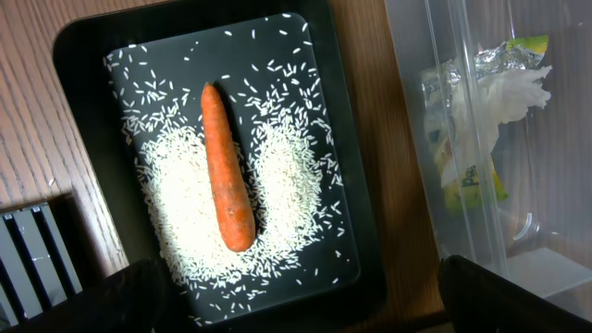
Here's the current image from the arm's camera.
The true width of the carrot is 2.4 cm.
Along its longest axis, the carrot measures 13.7 cm.
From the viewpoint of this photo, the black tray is 21.6 cm away.
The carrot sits 23.8 cm from the camera.
